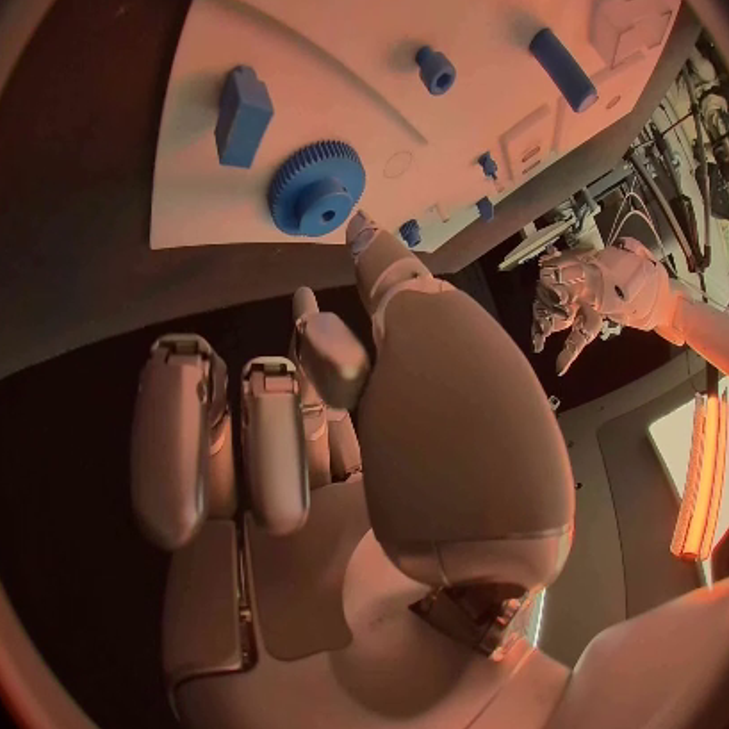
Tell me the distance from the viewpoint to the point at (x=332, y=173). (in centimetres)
~11 centimetres
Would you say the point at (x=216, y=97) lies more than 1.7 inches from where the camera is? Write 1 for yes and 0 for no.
1
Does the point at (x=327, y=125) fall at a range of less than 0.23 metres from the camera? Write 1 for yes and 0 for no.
1
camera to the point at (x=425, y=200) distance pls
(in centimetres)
~21 centimetres
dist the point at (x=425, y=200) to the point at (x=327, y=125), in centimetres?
~15 centimetres
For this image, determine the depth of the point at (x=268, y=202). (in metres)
~0.13 metres
